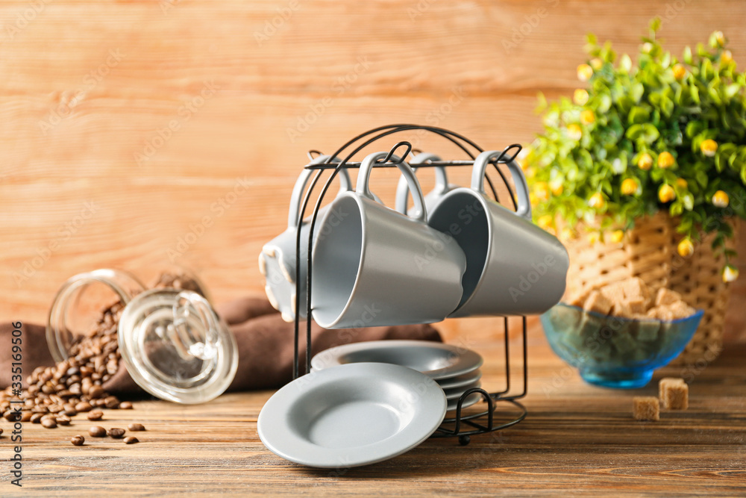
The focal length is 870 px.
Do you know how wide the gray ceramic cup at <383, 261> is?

104mm

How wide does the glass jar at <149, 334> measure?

87mm

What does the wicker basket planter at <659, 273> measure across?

160mm

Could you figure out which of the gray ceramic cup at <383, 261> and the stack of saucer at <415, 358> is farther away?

the stack of saucer

